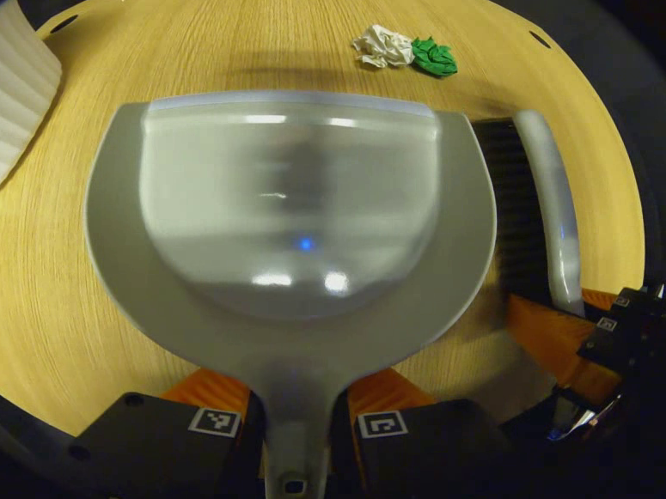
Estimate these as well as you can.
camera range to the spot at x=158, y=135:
5.2 inches.
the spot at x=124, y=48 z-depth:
6.7 inches.
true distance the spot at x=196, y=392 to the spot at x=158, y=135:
6.4 inches.
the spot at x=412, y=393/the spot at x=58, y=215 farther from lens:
The spot at x=58, y=215.
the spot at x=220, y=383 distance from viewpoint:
3.6 inches.
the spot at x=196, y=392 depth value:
3.2 inches.
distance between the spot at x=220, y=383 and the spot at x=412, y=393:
2.9 inches.
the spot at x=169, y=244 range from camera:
5.5 inches.
